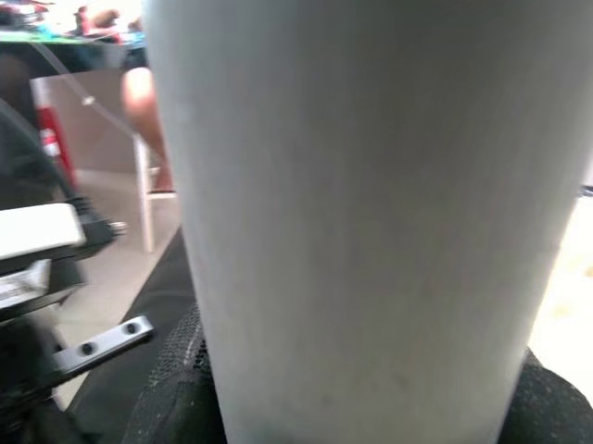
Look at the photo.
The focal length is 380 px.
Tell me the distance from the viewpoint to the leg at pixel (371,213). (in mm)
I'd estimate 44 mm.
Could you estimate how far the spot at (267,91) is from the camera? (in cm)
4.2 cm, roughly.
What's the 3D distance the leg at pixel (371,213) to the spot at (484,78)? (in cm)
About 1.8 cm.
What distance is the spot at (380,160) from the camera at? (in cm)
4.2 cm.
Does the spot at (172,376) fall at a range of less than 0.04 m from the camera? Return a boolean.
False
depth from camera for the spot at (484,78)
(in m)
0.039 m or so.
